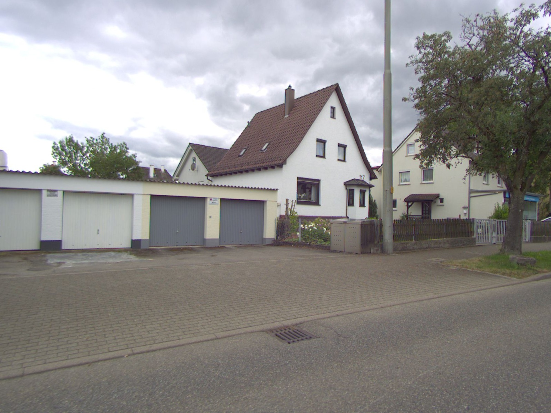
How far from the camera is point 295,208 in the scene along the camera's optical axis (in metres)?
21.2

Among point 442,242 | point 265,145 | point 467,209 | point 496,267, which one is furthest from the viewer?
point 467,209

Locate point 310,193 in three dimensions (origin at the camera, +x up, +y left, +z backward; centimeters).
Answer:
(83, -234, -2273)

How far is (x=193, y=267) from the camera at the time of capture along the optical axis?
8.06m

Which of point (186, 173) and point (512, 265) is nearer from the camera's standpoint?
point (512, 265)

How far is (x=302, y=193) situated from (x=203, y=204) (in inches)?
503

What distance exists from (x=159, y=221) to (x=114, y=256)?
11.0 ft

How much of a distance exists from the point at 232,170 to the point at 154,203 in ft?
34.3

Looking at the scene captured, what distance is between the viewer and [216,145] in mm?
42079

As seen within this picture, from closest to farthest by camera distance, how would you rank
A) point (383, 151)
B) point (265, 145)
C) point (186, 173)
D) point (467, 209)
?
point (383, 151), point (265, 145), point (467, 209), point (186, 173)

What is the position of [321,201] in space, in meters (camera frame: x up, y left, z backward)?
(0.32, -3.07, -22.68)

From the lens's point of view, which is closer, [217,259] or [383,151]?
[217,259]

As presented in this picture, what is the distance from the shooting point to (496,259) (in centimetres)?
1027

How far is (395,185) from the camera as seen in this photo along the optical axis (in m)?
34.4

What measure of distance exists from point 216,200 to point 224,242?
6.39 ft

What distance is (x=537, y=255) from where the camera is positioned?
1110cm

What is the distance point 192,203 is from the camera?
15.1 meters

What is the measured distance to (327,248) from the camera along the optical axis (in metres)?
13.0

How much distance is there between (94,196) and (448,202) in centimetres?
2821

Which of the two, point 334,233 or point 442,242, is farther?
point 442,242

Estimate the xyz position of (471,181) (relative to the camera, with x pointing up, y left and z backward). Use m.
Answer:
(2.06, -17.04, -29.95)

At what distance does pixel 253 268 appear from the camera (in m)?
8.30

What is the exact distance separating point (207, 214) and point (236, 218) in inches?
61.7
